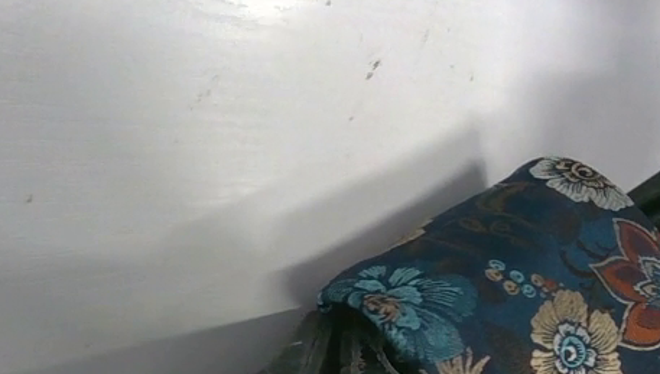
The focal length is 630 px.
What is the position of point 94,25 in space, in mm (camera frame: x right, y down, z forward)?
(-38, -26, 107)

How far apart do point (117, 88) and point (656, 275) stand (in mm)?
113

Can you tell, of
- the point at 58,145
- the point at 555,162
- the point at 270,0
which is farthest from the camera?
the point at 555,162

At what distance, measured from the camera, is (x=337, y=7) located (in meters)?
0.138

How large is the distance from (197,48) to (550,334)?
8.6 centimetres

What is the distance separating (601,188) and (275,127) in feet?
0.248

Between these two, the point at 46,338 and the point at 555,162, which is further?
the point at 555,162

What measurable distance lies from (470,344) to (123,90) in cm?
7.6

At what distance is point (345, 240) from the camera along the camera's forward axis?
150mm

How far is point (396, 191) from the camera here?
158 mm

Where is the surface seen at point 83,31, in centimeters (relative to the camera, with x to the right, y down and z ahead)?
(-3.9, -2.5, 10.5)

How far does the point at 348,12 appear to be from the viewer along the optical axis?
5.51 inches

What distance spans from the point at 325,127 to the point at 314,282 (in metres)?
0.036

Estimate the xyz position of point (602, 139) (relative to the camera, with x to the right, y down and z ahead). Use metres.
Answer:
(0.098, -0.017, 0.223)

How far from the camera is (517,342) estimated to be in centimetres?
11.6

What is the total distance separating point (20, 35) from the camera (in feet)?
0.328

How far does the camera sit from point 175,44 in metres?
0.116

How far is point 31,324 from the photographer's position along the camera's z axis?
10.6 cm

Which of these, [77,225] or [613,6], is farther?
[613,6]

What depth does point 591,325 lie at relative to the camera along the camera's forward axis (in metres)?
0.121

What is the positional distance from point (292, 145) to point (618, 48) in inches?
5.59

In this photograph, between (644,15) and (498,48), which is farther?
(644,15)

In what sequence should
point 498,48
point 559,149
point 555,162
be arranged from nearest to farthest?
point 555,162 → point 498,48 → point 559,149
